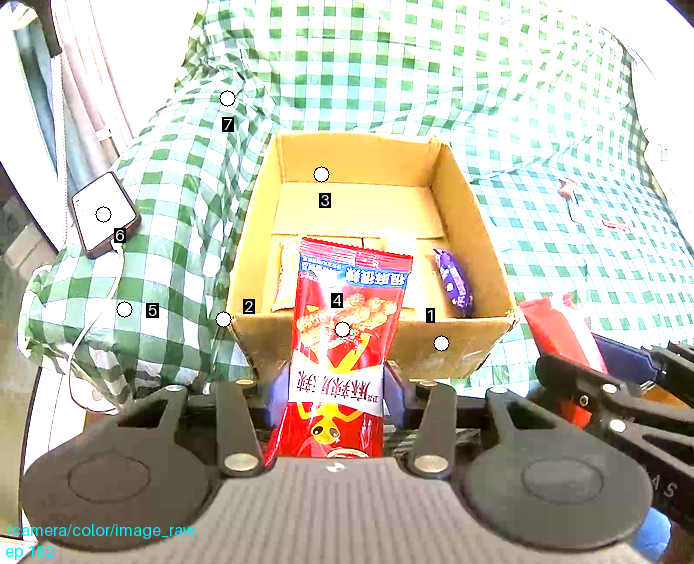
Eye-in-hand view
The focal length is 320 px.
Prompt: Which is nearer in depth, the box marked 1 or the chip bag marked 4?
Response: The chip bag

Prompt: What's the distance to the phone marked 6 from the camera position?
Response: Around 29.0 centimetres

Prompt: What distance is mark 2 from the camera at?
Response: Around 39.9 centimetres

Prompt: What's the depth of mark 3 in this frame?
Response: Around 51.9 centimetres

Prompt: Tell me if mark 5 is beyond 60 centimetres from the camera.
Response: No

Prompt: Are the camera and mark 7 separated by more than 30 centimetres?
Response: Yes

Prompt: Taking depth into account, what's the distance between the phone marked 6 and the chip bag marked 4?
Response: Around 32.0 centimetres

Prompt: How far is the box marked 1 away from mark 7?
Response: Around 58.1 centimetres

